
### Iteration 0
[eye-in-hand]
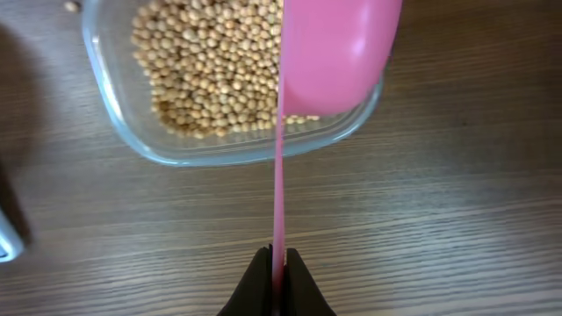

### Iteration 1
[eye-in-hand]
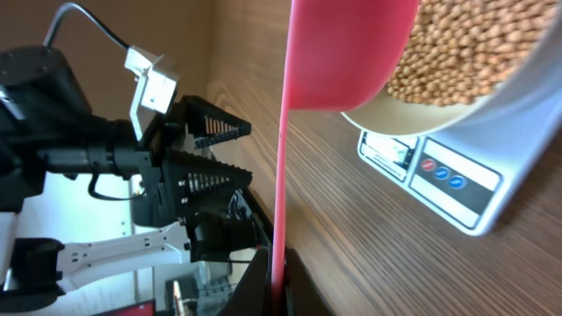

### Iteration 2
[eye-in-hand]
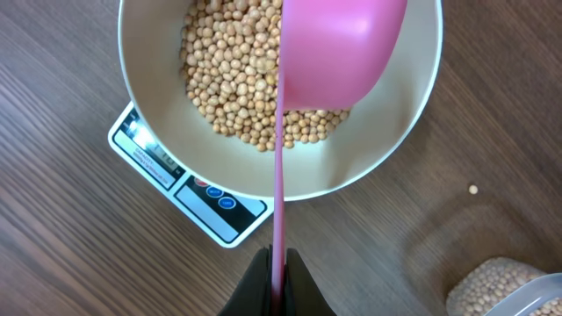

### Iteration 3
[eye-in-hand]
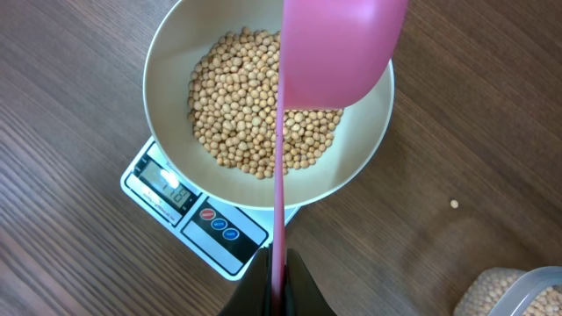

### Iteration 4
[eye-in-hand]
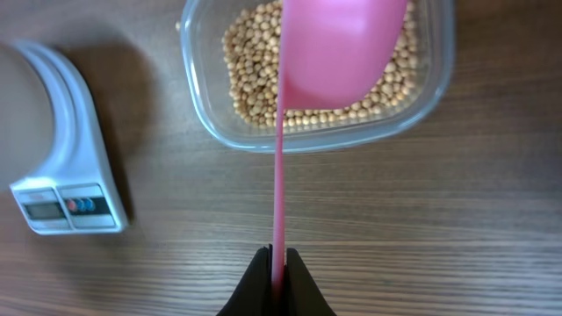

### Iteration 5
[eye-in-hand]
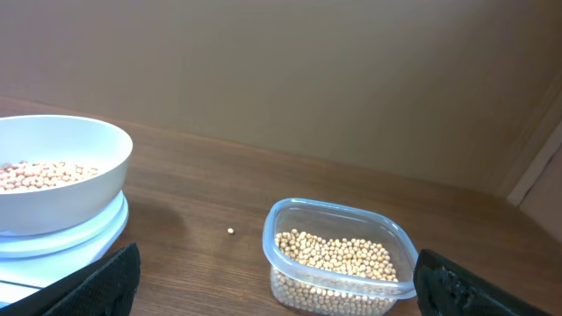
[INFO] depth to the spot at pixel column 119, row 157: 0.337 metres
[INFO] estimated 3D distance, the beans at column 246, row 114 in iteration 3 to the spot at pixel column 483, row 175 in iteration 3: 0.245 metres
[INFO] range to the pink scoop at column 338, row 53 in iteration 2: 0.106 metres
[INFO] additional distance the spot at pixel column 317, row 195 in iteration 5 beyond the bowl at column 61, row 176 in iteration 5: 0.191 metres
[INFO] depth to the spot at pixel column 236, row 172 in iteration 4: 0.279 metres
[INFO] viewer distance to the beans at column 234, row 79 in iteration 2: 0.195 metres
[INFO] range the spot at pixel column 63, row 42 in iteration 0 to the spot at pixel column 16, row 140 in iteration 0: 0.096 metres
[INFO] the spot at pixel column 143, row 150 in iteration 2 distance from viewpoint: 0.246 metres
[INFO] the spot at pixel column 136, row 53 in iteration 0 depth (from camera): 0.178 metres
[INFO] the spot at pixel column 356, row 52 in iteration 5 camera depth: 0.544 metres
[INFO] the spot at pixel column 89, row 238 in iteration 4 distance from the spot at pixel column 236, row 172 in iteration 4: 0.233 metres
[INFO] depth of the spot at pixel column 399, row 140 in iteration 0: 0.245 metres
